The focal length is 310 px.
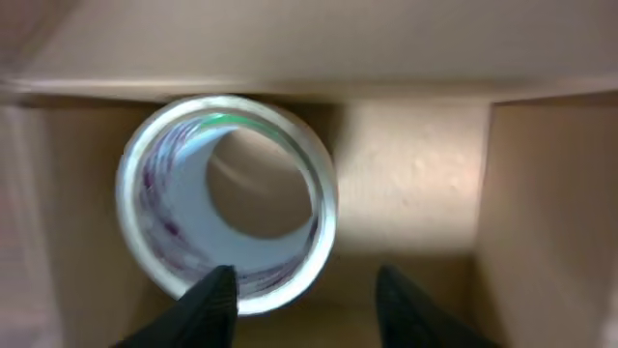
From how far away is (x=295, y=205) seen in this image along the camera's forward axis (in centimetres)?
20.3

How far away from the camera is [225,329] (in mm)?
83

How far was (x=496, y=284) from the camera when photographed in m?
0.159

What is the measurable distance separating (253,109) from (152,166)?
2.13 inches

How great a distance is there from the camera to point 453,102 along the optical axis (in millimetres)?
176

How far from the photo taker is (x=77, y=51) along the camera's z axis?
0.354 ft

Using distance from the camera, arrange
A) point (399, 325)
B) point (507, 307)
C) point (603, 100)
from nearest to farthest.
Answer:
1. point (399, 325)
2. point (603, 100)
3. point (507, 307)

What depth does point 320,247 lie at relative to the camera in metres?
0.128

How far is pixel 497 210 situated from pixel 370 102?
3.50 inches

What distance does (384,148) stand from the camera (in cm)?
18.8

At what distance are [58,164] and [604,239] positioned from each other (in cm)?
18.3

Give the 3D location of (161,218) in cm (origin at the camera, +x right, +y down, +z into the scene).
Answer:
(-6.7, 2.1, 14.4)

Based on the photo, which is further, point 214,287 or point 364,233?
point 364,233

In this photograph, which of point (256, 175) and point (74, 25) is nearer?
point (74, 25)

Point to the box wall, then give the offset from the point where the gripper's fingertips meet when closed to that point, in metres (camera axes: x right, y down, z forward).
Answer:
(550,213), offset (0.093, -0.020, 0.022)

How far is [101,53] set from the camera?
0.107 metres

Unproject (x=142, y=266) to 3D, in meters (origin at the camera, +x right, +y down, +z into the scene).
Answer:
(-0.070, 0.040, 0.134)

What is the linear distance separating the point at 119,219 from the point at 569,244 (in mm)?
172
